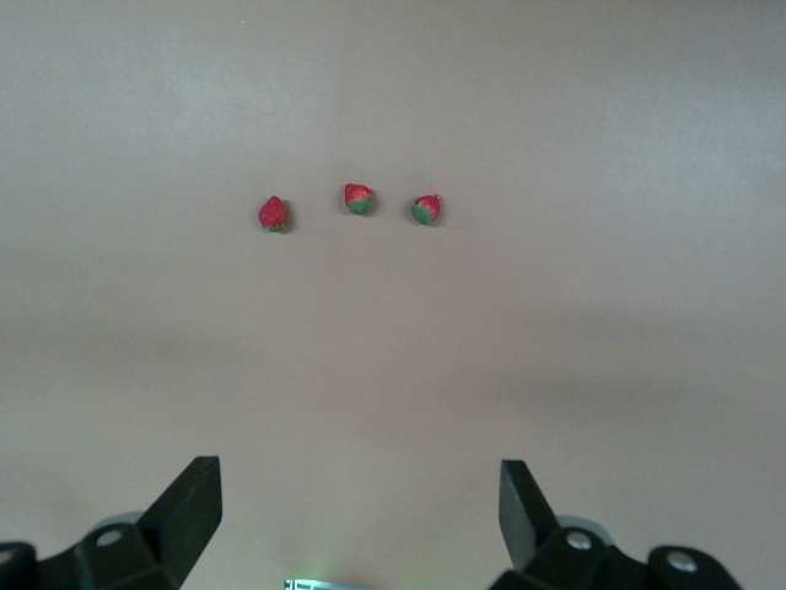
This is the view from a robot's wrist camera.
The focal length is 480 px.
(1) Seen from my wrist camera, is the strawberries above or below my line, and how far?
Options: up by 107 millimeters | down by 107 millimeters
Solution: up by 107 millimeters
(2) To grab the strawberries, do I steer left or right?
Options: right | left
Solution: left
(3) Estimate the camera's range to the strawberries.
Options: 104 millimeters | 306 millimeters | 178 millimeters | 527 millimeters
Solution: 527 millimeters
